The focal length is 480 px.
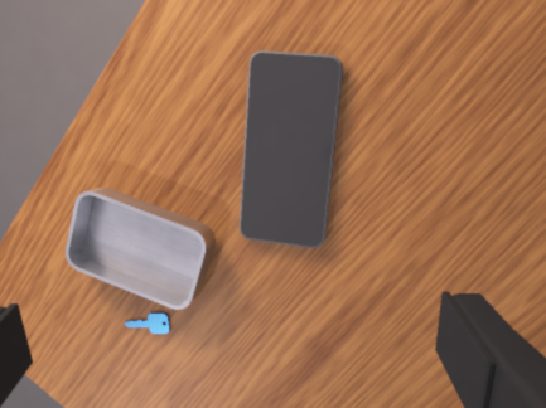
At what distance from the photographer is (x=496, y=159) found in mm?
345

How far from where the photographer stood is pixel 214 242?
407mm

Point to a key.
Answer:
(153, 323)

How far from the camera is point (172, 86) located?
0.393 metres

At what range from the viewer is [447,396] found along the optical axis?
384mm

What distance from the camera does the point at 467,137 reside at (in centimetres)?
34.7

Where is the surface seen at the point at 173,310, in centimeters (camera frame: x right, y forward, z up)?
(-8.9, 42.9, -9.6)

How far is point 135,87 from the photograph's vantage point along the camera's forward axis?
1.313 ft

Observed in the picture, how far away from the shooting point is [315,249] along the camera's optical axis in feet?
1.274

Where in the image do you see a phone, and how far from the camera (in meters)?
(289, 146), 0.370 meters

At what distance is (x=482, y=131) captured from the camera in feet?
1.128

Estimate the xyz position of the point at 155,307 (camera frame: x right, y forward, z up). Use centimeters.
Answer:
(-10.6, 43.2, -9.4)

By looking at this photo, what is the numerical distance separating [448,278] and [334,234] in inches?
3.73

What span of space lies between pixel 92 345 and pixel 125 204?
0.155 metres

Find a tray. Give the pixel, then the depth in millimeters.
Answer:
(139, 247), 422 millimeters
